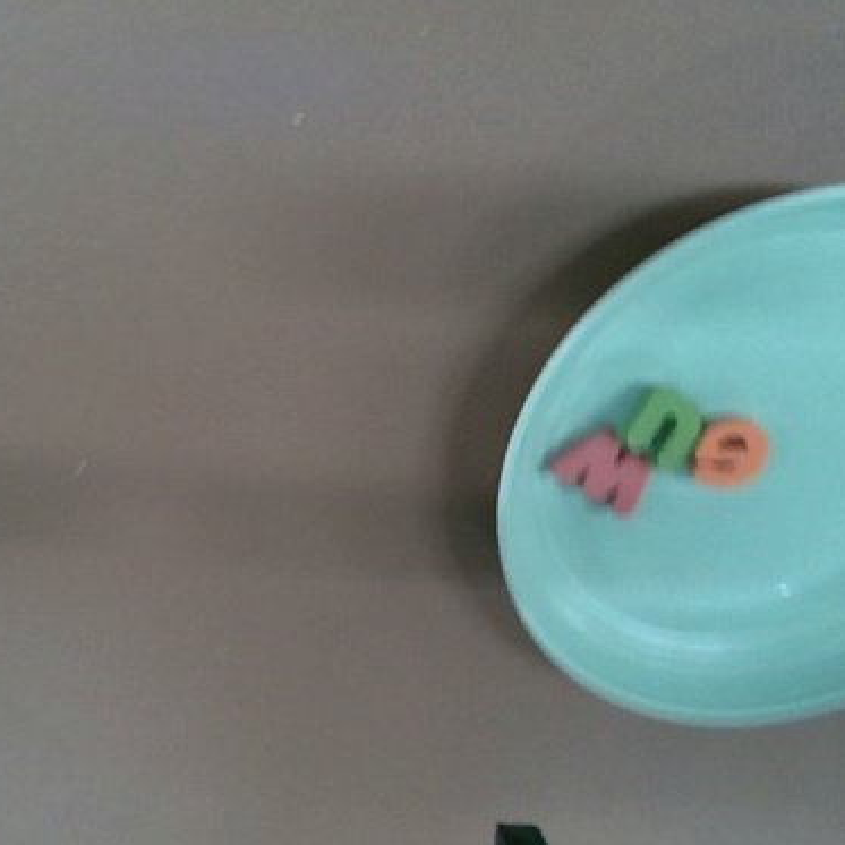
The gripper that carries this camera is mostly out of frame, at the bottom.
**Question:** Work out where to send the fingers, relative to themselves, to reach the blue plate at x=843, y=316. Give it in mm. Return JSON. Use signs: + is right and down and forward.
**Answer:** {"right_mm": 191, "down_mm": -113, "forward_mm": 135}

